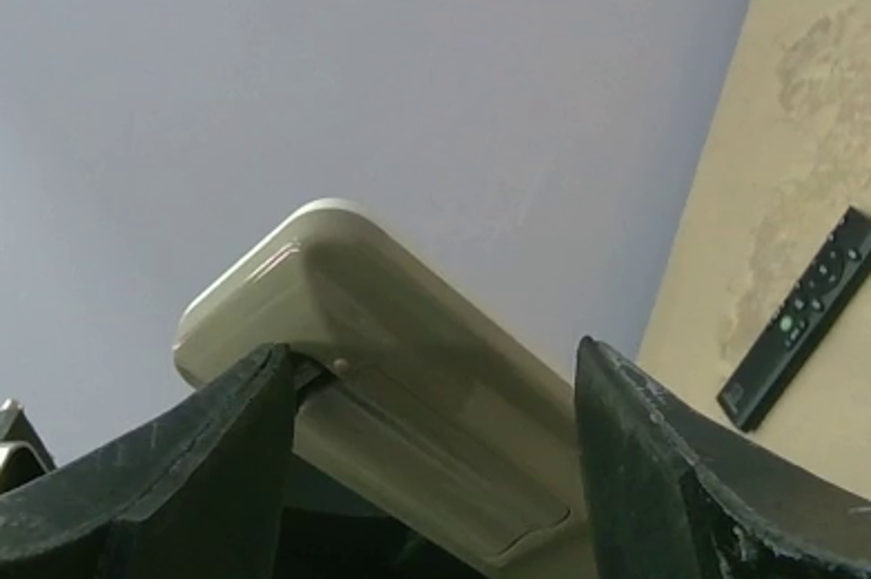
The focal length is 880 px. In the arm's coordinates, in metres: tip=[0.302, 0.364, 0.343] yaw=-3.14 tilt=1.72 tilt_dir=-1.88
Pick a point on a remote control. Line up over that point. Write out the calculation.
Remote control: at (858, 241)
Going straight down, the gripper lands at: (430, 361)
Gap right in the picture ≈ -0.036 m, after correcting for the viewing angle (in raw pixels, the point is right of the landing spot)
Gap up in the picture ≈ 0.322 m
Picture right, in the arm's axes = (cos(yaw), sin(yaw)) = (cos(-3.14), sin(-3.14)) = (-1.000, -0.002)
Picture up, in the arm's axes = (-sin(yaw), cos(yaw)) = (0.002, -1.000)
Move = gap right × picture right + gap up × picture up = -0.036 × (-1.000, -0.002) + 0.322 × (0.002, -1.000) = (0.037, -0.322) m
New position = tip + move = (0.302, 0.364) + (0.037, -0.322) = (0.339, 0.042) m
Distance to move = √(0.037² + (-0.322)²) = 0.324 m
Lined up before the move (within 0.02 m)? 0.324 ≥ 0.02, so no
